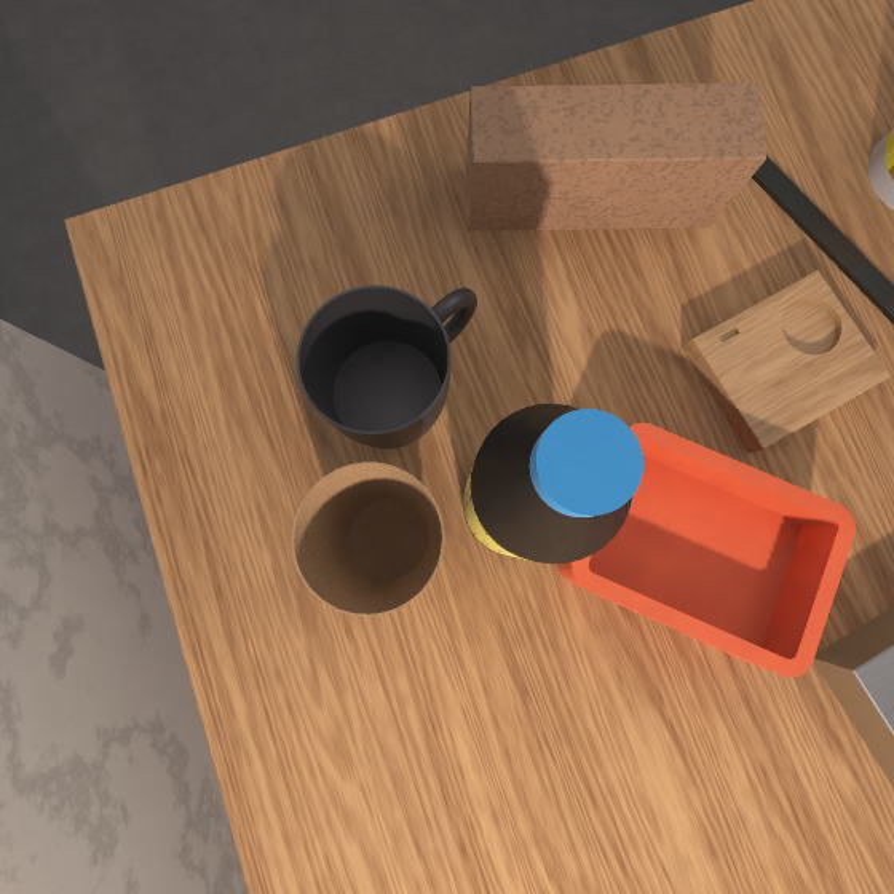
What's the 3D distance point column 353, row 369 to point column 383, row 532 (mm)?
101
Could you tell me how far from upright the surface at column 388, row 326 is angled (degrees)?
5
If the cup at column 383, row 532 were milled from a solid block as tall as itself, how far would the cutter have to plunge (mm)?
91
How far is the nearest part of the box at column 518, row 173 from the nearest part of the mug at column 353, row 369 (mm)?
61
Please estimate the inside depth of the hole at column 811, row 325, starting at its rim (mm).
6
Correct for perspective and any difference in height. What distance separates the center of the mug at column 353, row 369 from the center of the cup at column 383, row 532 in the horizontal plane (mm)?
88
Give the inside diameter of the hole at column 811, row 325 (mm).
36
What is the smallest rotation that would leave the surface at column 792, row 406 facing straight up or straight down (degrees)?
0
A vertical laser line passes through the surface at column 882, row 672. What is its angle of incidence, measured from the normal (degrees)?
0
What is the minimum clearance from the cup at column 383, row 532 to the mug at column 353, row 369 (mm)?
18
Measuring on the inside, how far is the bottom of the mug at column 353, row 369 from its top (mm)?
69
